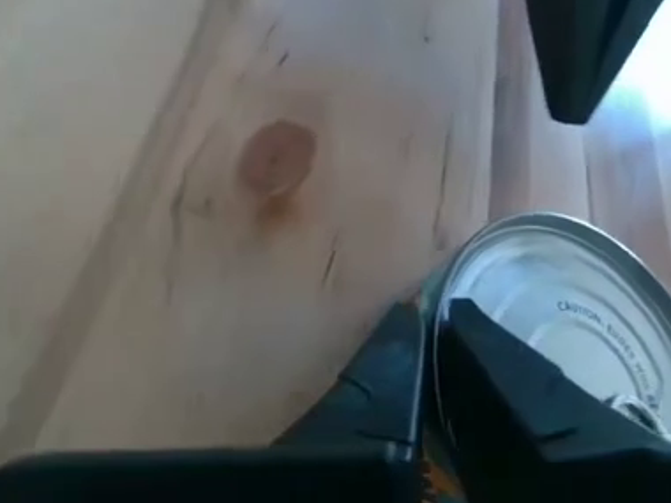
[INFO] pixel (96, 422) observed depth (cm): 8
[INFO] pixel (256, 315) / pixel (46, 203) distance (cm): 4
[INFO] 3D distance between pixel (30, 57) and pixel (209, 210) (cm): 4
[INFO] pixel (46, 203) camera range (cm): 9
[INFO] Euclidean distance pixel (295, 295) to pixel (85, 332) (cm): 3
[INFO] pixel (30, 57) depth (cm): 10
